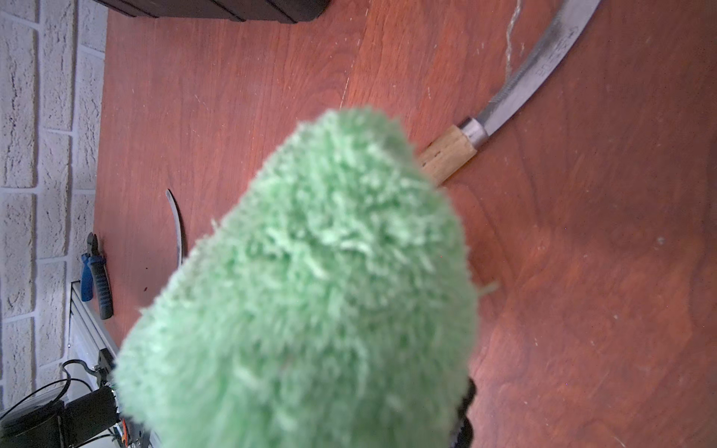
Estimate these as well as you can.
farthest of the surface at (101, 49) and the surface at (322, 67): the surface at (101, 49)
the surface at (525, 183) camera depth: 13.7 cm
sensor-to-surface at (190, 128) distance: 30.6 cm
